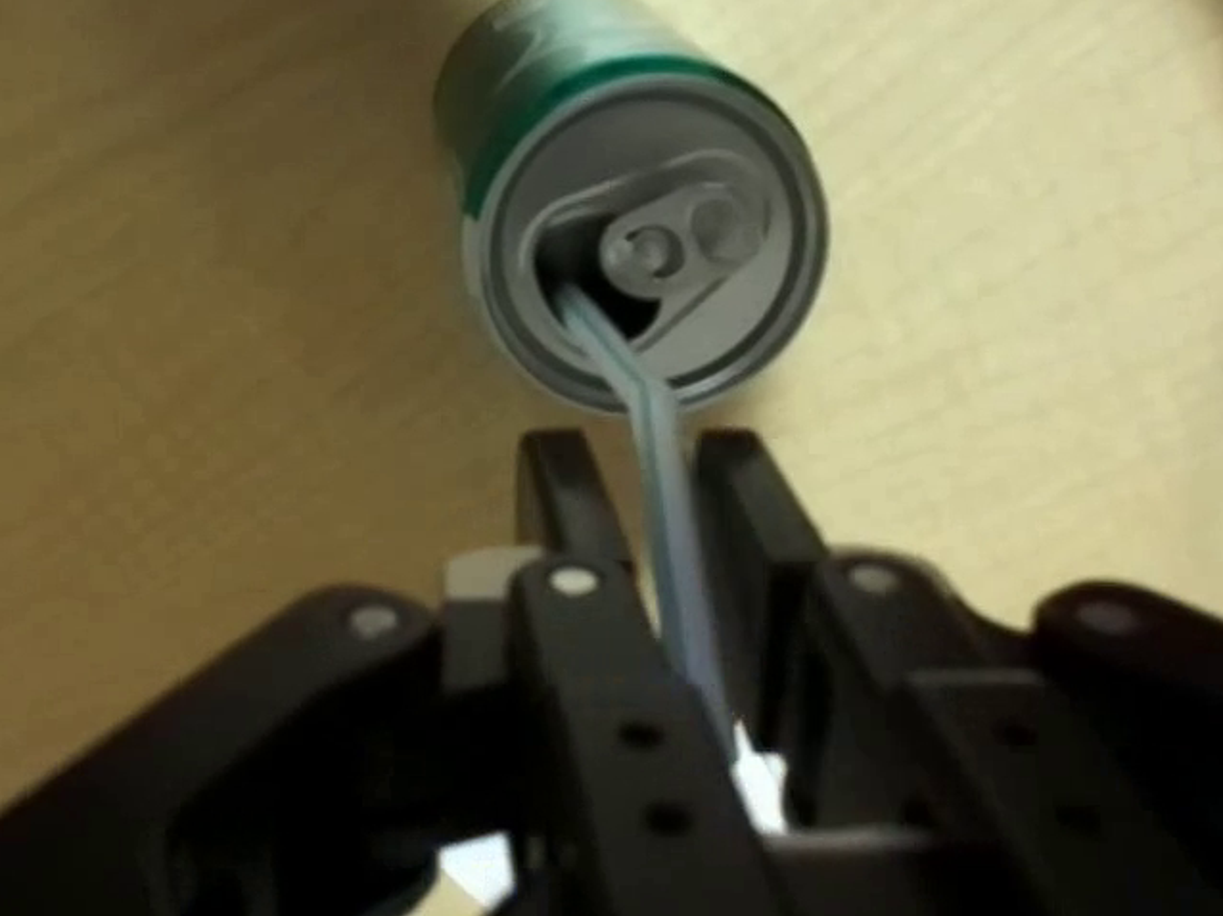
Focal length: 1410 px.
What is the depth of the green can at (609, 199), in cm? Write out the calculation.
True size: about 5.3 cm
Edge pixels: (460, 228), (812, 160)
Size in pixels = sqrt((812 - 460)^2 + (228 - 160)^2) = 359 px
Depth = focal length * true size / size in pixels = 1410 * 5.3 / 359 = 20.8 cm
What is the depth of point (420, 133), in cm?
31.0
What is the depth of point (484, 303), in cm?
21.6
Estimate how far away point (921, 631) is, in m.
0.121
